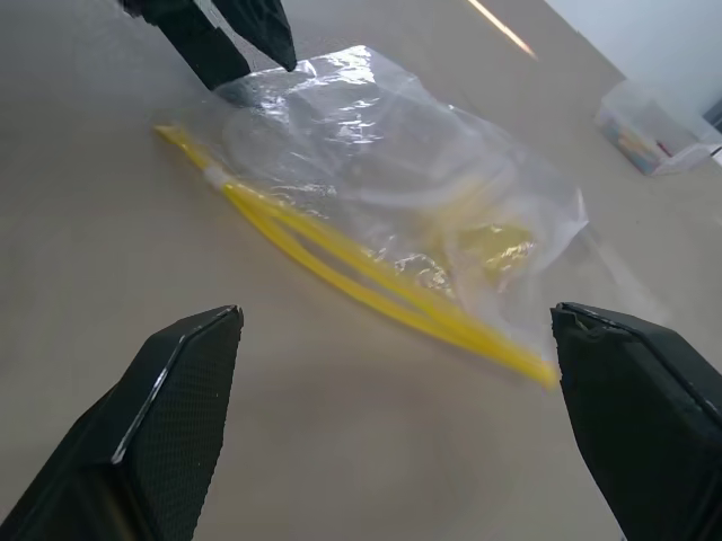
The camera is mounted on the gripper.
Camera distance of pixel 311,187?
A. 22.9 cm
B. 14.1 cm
A
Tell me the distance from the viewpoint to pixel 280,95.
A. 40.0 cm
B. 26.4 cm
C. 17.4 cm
B
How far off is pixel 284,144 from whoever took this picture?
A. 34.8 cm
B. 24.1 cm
B
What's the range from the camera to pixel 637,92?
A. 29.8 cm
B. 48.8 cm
B
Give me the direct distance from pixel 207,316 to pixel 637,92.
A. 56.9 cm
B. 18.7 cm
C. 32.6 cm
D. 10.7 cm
A
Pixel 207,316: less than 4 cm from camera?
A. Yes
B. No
B
